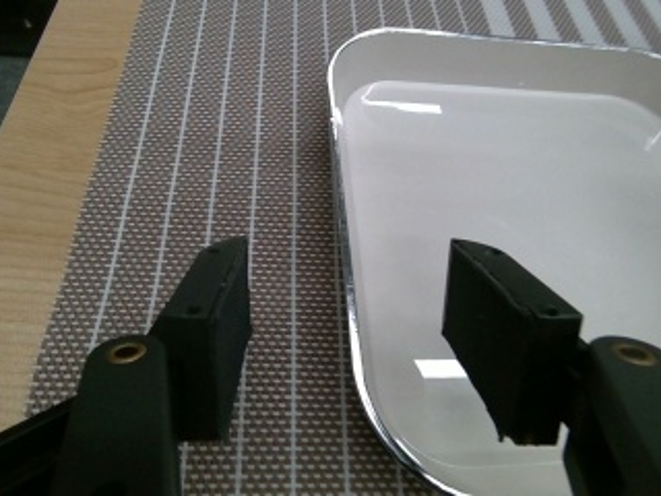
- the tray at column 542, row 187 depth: 6.4 inches
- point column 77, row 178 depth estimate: 5.3 inches
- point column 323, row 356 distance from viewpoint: 4.7 inches
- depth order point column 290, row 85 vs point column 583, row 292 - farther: point column 290, row 85
